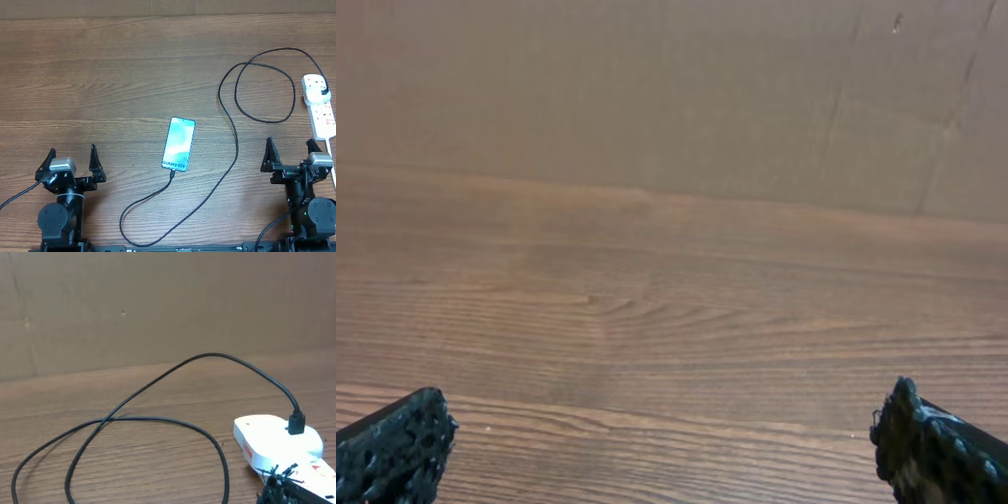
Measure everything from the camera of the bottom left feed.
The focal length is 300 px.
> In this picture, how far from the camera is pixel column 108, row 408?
around 48.7 centimeters
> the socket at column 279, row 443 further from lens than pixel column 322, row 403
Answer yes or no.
no
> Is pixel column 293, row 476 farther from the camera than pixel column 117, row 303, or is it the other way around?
pixel column 117, row 303
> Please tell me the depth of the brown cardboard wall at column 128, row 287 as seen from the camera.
around 57.1 centimeters
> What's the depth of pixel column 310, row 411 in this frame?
around 47.0 centimeters
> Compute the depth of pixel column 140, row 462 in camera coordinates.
around 37.5 centimeters
